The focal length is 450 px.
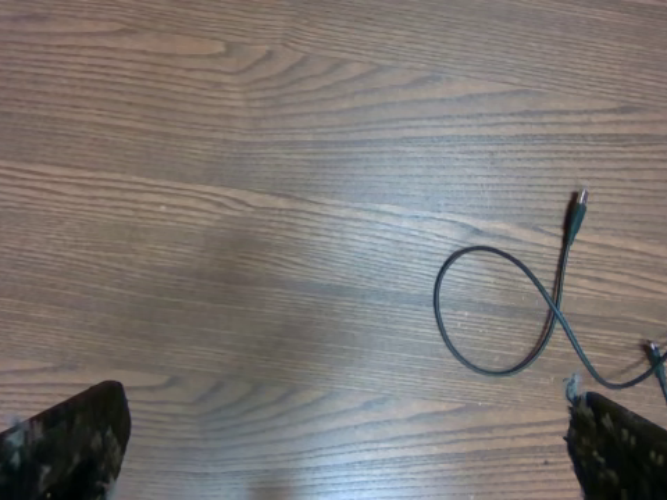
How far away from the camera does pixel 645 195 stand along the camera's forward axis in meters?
0.40

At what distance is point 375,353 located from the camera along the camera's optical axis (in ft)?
1.28

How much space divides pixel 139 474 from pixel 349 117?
0.35 meters

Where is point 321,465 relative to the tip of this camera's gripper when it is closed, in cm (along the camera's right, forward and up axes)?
(-1.4, 29.3, -15.2)

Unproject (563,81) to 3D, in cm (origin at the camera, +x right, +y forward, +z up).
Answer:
(20.6, 39.4, 15.2)

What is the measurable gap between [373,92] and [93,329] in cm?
30.9

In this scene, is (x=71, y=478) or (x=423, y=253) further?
(x=423, y=253)

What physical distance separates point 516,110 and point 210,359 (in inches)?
13.48

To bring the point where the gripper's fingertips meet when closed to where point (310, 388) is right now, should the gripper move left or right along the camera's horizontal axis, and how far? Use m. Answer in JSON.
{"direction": "left", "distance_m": 0.023}

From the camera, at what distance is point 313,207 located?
388mm

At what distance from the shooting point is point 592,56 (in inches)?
15.52

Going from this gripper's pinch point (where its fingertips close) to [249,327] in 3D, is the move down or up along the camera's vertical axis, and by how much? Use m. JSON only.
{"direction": "down", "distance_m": 0.031}

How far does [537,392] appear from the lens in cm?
39.3

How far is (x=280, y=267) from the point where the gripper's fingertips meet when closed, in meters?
0.30

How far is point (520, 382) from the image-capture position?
15.44 inches

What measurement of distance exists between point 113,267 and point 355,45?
27.8 cm

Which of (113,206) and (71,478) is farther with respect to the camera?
(113,206)

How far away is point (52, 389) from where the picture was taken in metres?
0.38

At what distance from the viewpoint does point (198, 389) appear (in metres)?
0.39

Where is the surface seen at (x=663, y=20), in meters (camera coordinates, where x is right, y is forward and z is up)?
(0.303, 0.396, 0.211)

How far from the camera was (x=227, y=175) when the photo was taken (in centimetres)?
38.6

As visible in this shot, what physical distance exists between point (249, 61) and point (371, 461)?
0.36 metres

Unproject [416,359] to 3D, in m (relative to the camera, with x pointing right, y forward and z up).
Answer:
(0.072, 0.390, -0.095)

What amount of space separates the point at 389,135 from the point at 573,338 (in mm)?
242
